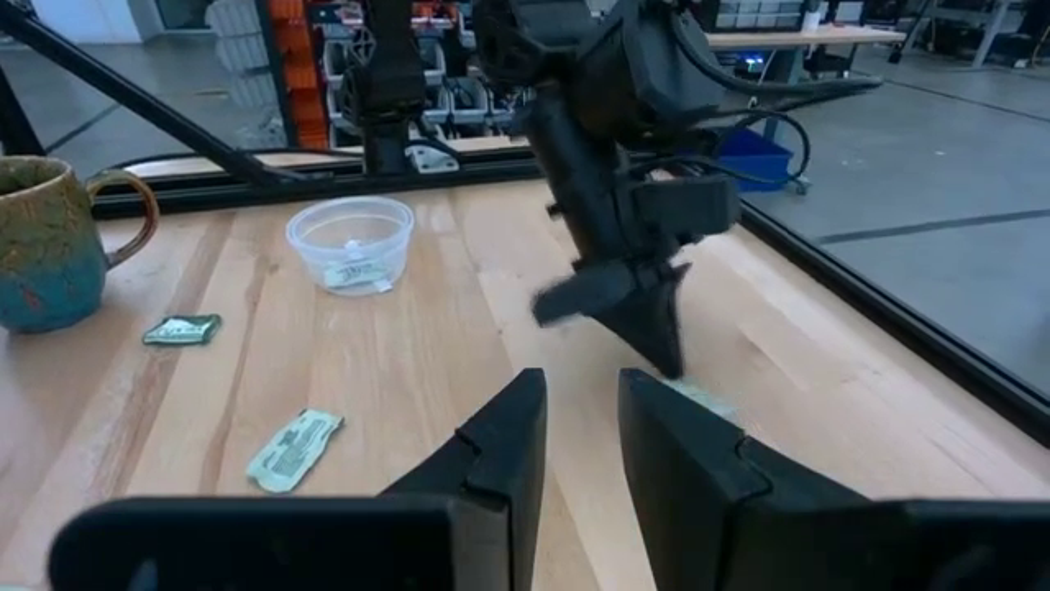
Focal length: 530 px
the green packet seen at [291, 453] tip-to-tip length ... 2.1 inches
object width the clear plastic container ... 3.4 inches
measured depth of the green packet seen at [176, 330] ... 15.6 inches
